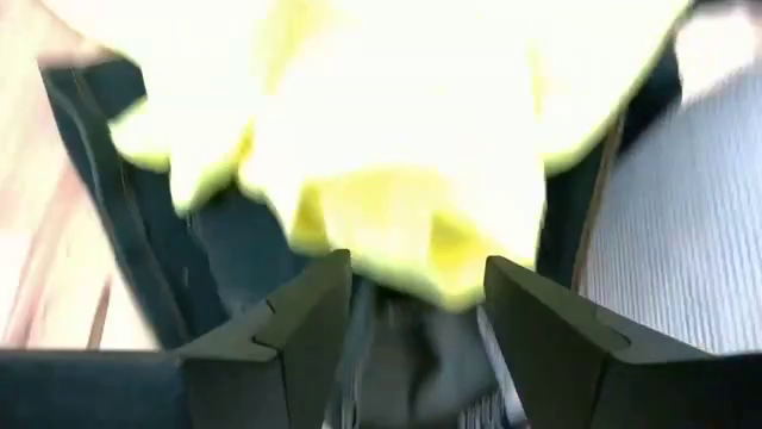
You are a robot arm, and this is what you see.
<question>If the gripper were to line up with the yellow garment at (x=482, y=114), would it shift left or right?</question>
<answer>right</answer>
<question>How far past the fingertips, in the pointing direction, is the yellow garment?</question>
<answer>approximately 6.0 cm</answer>
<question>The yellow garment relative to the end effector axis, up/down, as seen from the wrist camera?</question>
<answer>3.9 cm up</answer>
